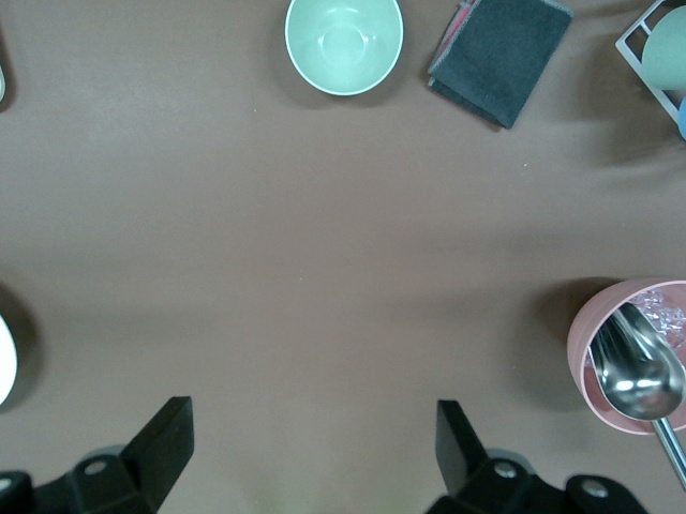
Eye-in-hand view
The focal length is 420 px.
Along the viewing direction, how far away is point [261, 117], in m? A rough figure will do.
~0.49 meters.

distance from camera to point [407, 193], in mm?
~511 millimeters.

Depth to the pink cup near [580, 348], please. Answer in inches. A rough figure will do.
~19 inches.

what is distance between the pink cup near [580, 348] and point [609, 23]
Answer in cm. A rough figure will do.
~38 centimeters.

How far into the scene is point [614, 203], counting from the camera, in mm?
~520 millimeters.

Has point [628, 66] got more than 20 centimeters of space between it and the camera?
Yes.

